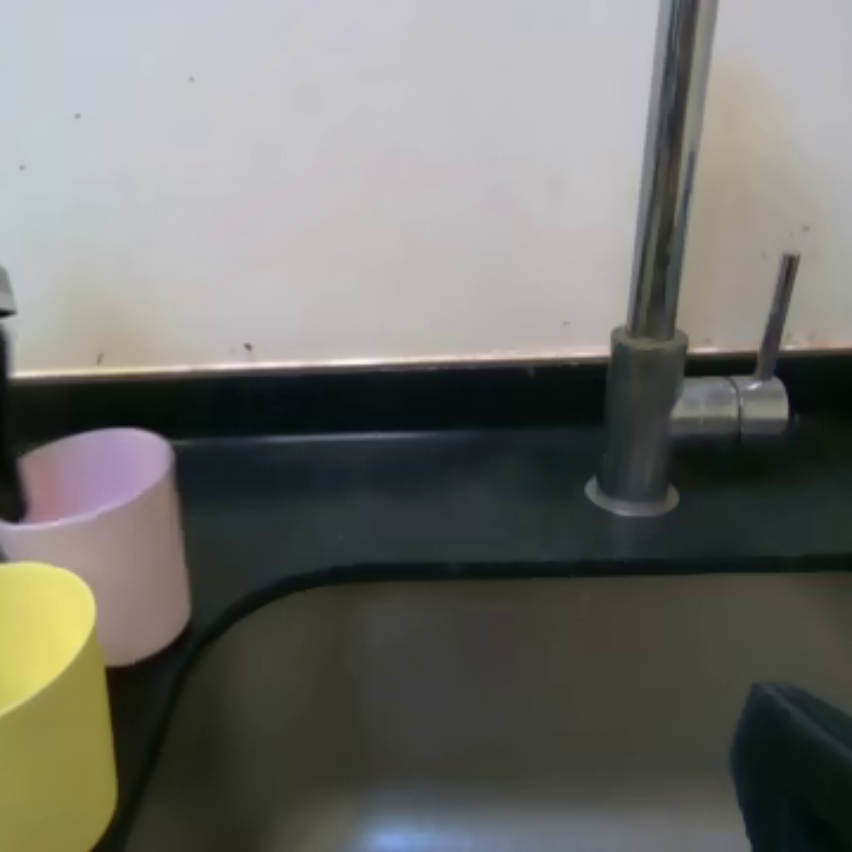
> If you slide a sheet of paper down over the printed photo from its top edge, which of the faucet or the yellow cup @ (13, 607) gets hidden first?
the faucet
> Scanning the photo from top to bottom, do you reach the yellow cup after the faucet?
yes
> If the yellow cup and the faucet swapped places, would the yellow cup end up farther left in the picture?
no
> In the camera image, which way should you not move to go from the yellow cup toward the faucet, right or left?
left
